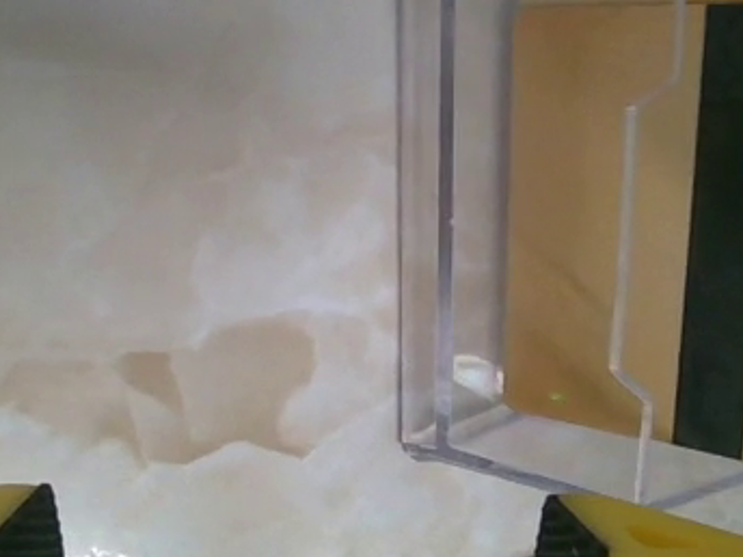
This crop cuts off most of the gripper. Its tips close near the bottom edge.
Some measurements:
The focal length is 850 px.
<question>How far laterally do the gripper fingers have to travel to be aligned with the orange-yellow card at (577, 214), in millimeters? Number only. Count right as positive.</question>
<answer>56</answer>
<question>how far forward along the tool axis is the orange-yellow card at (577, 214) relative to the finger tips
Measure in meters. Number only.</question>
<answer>0.085</answer>
